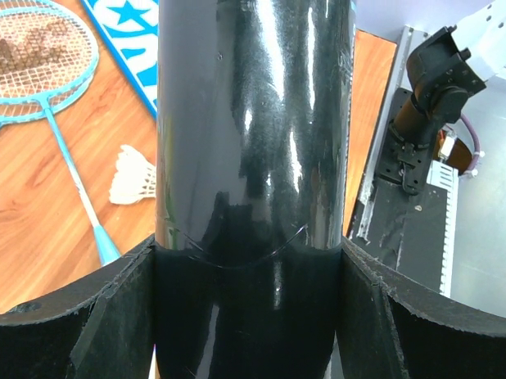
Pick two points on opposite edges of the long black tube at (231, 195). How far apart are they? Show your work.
True size: about 5.8 cm
Edge pixels: (156, 194), (343, 197)
Size in pixels = sqrt((343 - 156)^2 + (197 - 194)^2) = 187 px
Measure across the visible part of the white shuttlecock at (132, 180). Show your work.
True size: about 6.1 cm
Edge pixels: (132, 147), (132, 203)
Size in pixels = 203 - 147 = 56 px
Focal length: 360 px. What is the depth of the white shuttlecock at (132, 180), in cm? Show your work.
Distance = focal length * true size / size in pixels = 360 * 6.1 / 56 = 39.2 cm
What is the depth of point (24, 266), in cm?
35.5
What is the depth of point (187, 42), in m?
0.098
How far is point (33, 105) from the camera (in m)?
0.452
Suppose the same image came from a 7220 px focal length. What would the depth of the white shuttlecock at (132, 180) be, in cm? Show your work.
Distance = focal length * true size / size in pixels = 7220 * 6.1 / 56 = 786.5 cm
